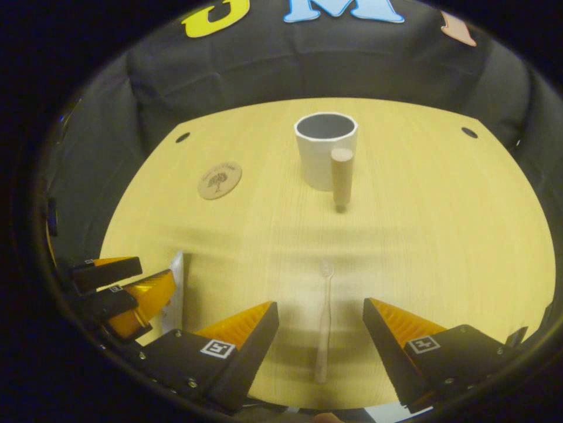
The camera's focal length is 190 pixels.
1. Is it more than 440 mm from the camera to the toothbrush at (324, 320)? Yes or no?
No
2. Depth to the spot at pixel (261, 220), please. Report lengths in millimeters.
282 mm
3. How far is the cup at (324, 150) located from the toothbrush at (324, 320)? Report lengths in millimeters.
230 mm
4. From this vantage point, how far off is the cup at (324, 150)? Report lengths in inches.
8.4 in
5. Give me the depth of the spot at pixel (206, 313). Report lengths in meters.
0.217 m
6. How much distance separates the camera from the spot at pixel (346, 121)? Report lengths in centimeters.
22.4 cm
